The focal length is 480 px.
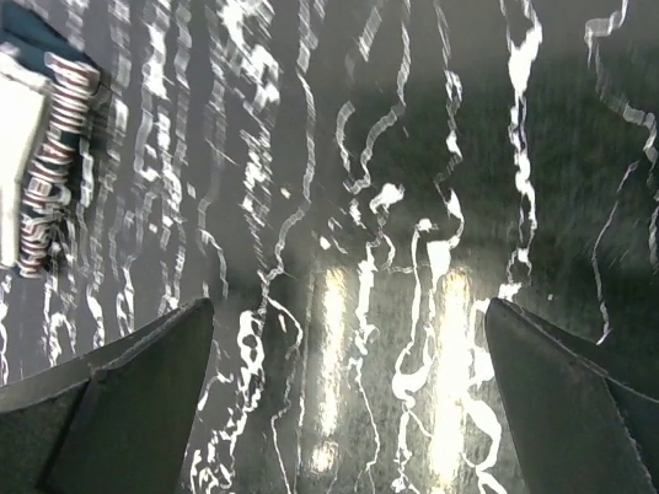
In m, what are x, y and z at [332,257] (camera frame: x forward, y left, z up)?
(0.308, -0.002, -0.007)

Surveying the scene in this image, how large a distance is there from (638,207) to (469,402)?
12.7 centimetres

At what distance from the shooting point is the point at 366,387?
0.951ft

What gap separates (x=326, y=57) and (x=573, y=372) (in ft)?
0.896

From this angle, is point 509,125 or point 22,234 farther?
point 22,234

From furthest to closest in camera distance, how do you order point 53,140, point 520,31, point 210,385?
1. point 53,140
2. point 210,385
3. point 520,31

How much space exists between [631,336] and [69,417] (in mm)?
218

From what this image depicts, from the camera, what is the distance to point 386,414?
0.281m

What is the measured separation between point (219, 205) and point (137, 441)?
28.6cm

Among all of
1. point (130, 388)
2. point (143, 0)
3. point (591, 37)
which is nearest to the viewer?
point (130, 388)

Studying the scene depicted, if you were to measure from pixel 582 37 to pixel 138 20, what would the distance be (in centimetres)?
38.7

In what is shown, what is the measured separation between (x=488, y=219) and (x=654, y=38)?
107 mm

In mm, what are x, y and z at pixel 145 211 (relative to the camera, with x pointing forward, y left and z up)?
(432, 162, 31)

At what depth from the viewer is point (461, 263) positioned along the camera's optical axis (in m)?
0.255

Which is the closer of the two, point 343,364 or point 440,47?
point 440,47

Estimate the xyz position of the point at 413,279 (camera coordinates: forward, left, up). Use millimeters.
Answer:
(272, -48, -19)

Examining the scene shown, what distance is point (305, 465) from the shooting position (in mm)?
318

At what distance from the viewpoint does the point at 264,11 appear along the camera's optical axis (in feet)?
1.144

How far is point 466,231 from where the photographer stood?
254mm

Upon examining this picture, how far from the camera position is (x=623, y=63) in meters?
0.210

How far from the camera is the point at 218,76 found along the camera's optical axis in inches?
14.89

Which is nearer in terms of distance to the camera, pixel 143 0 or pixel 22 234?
pixel 143 0

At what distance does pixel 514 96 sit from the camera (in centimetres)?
24.0
